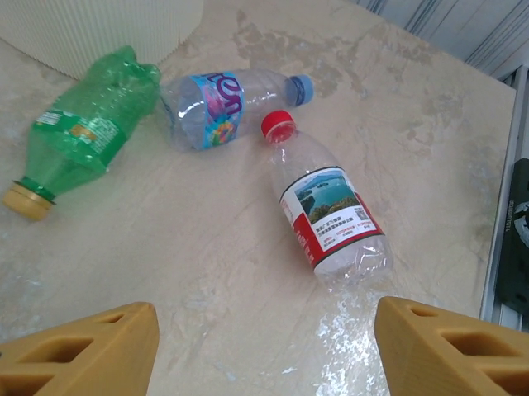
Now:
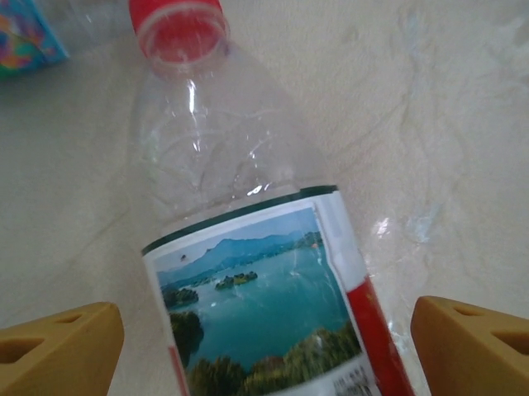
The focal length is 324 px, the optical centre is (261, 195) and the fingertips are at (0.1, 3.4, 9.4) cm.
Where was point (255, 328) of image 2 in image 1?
[330, 196]
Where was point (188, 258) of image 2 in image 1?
[307, 182]
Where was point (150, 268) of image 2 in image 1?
[290, 192]
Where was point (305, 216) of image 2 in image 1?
[337, 172]
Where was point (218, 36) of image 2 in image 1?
[293, 129]
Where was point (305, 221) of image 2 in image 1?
[338, 173]
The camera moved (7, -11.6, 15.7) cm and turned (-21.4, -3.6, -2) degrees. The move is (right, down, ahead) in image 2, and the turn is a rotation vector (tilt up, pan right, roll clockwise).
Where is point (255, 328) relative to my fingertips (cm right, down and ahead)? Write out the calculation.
In image 1: (330, 196)
Lens distortion: small
Corrected for the turn = (330, 196) rotated by (21.4, 3.6, 2) degrees = (360, 71)
Shift in y = 71 − 328 = -257 px
Pixels from centre = 71 − 195 = -124 px
Depth = (focal length × move down − pixels from centre × move ahead) ÷ shift = (324 × (-11.6) − (-124) × 15.7) ÷ (-257) = (-3758.4 − (-1946.8)) ÷ (-257) = -1811.6 ÷ (-257) = 7.0 cm
Right of the camera = (x − centre x) × depth ÷ focal length = (255 − 261) × 7.0 ÷ 324 = -0.1 cm
Down from the camera = (y − centre y) × depth ÷ focal length = (328 − 195) × 7.0 ÷ 324 = 2.9 cm
Offset = (right, down, depth) − fingertips = (-0.1, 2.9, 7.0) − (0.1, 3.4, 9.4) = (-0.2, -0.5, -2.4) cm
Between the fingers? maybe
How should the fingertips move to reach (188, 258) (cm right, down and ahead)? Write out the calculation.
In image 1: (307, 182)
Lens distortion: small
Corrected for the turn = (307, 182) rotated by (21.4, 3.6, 2) degrees = (336, 54)
Shift in y = 54 − 258 = -204 px
Pixels from centre = 54 − 195 = -141 px
Depth = (focal length × move down − pixels from centre × move ahead) ÷ shift = (324 × (-11.6) − (-141) × 15.7) ÷ (-204) = (-3758.4 − (-2213.7)) ÷ (-204) = -1544.7 ÷ (-204) = 7.6 cm
Right of the camera = (x − centre x) × depth ÷ focal length = (188 − 261) × 7.6 ÷ 324 = -1.7 cm
Down from the camera = (y − centre y) × depth ÷ focal length = (258 − 195) × 7.6 ÷ 324 = 1.5 cm
Offset = (right, down, depth) − fingertips = (-1.7, 1.5, 7.6) − (0.1, 3.4, 9.4) = (-1.8, -1.9, -1.8) cm
Between the fingers? no
